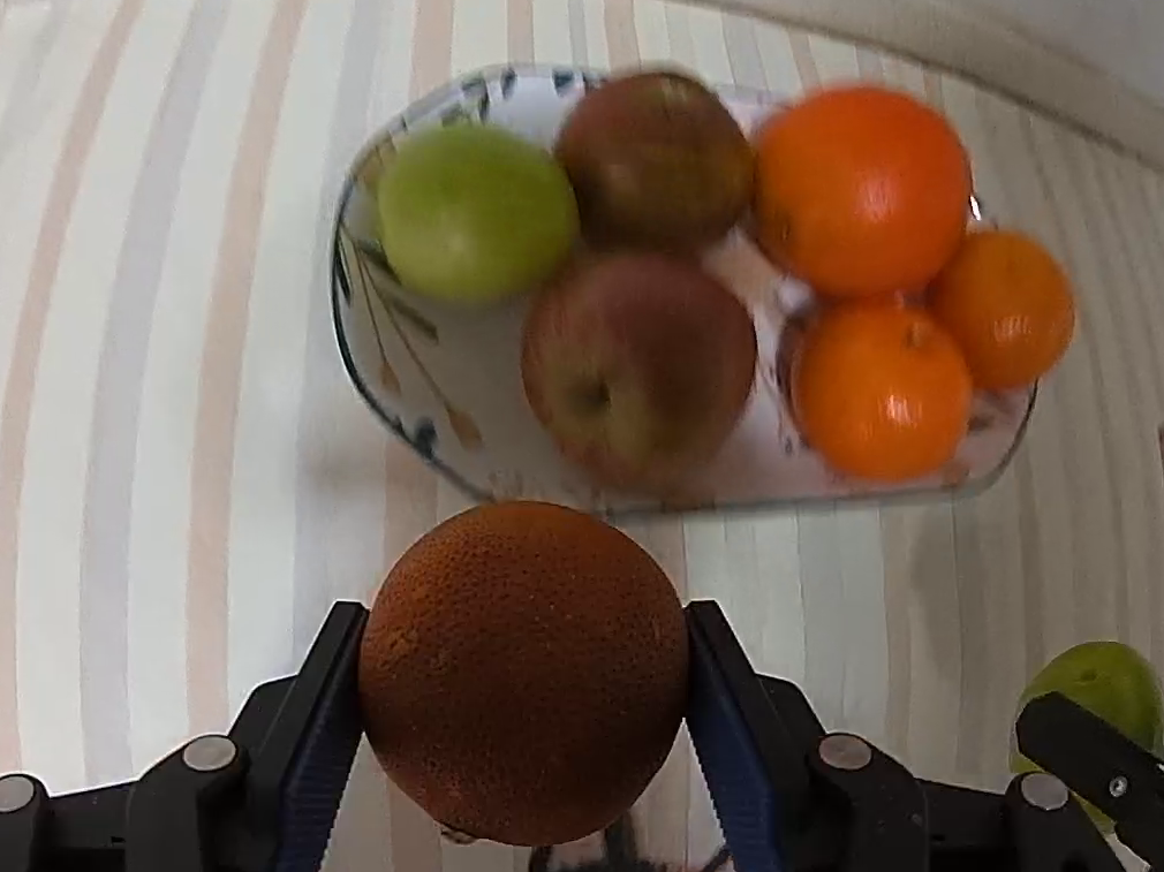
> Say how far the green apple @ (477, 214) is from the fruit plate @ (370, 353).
5.1cm
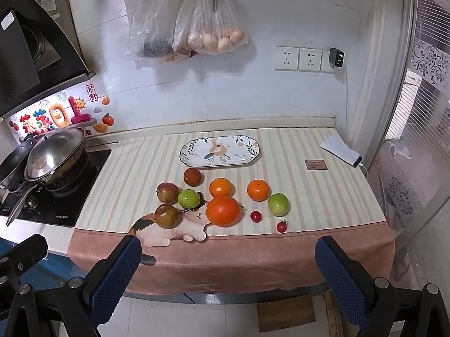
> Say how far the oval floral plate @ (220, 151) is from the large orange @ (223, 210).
29.0cm
